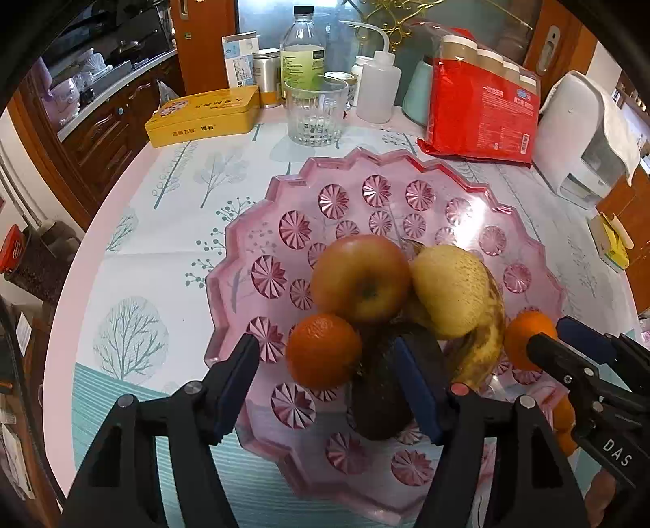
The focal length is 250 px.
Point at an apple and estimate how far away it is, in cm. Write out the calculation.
Pixel: (362, 273)
Edges: (315, 266), (409, 290)
Size in the image = sqrt((409 - 315)^2 + (290 - 266)^2) = 97 px
Real size ≈ 6.1 cm
Depth = focal length * real size / size in the image = 250 * 6.1 / 97 = 15.7 cm
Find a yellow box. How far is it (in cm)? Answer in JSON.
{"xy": [219, 112], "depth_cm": 28.6}
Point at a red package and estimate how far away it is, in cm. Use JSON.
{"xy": [479, 114], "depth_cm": 25.7}
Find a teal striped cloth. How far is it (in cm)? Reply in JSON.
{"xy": [254, 477], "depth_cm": 13.5}
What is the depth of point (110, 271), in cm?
20.4
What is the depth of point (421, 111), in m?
0.35
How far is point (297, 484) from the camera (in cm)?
8.6
